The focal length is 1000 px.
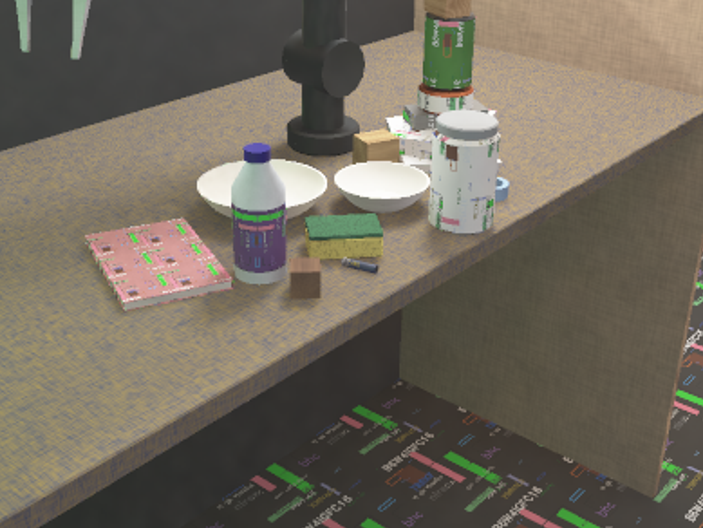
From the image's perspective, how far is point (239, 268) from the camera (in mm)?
1153

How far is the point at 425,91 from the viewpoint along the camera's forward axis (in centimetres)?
148.7

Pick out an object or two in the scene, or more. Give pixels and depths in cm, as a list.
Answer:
- bowl [382, 183]: 139.2 cm
- block [304, 279]: 111.2 cm
- can [443, 100]: 147.4 cm

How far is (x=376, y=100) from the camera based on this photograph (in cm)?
175.6

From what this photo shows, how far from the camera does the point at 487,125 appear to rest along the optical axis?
4.001 ft

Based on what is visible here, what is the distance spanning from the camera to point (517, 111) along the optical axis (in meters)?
1.717

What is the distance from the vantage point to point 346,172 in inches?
54.07

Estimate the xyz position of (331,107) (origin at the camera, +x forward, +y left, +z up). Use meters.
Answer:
(1.498, 0.029, 0.235)

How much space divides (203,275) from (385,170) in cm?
36.1

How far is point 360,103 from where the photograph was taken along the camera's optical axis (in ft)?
5.697

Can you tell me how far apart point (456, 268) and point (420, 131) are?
13.28 inches

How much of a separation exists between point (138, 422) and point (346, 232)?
0.385 metres

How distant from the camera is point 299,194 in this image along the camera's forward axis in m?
1.358

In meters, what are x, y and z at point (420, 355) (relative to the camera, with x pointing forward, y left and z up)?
(2.534, -0.175, -0.230)

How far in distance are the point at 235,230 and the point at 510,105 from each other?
30.36 inches
